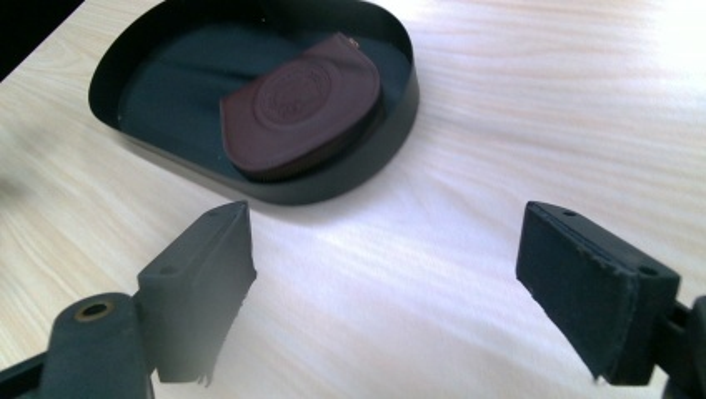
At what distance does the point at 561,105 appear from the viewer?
20.4cm

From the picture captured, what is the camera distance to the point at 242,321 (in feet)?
0.67

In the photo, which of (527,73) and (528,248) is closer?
(528,248)

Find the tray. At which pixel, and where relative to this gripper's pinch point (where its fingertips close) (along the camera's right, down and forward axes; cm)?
(400,125), offset (1.9, -4.9, 9.6)

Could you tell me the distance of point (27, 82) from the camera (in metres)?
0.41

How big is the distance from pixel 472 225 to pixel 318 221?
0.286 ft

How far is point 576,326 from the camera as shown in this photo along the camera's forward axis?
0.08m

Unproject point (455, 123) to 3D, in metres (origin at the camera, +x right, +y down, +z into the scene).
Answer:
(0.062, -0.046, 0.219)

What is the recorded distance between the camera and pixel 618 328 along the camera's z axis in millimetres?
67

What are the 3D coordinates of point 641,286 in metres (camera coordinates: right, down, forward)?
(0.051, 0.015, 0.063)

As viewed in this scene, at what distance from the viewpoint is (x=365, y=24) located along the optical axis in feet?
0.86

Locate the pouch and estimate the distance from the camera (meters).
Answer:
[303,103], 0.224 meters

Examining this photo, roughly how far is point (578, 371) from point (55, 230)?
0.36 meters

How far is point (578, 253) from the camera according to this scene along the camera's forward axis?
76mm

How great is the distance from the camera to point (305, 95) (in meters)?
0.23

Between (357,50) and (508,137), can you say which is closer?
(508,137)

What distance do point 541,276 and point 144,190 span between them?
27.8 cm

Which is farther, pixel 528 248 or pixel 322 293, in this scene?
pixel 322 293

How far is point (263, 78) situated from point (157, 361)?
20.9cm
